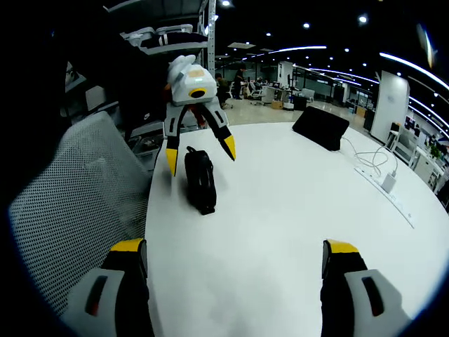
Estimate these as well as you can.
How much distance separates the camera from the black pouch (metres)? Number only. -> 0.236
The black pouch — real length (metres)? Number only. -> 0.109
